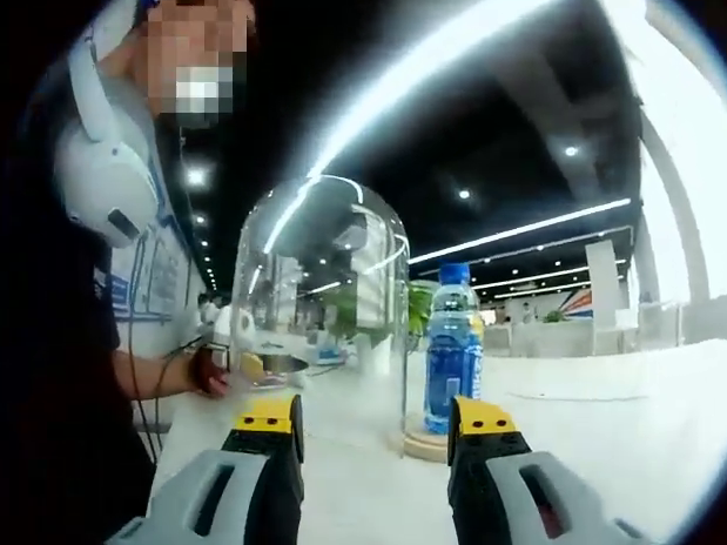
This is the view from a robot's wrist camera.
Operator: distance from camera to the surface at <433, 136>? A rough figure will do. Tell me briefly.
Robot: Close to 231 cm.
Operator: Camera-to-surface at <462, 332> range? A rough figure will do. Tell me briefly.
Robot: Maybe 25 cm.
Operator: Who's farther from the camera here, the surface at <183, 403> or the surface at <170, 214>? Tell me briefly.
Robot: The surface at <170, 214> is more distant.
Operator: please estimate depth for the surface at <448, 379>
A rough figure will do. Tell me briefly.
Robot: Maybe 25 cm.
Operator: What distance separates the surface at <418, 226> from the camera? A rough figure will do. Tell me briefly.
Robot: Roughly 399 cm.
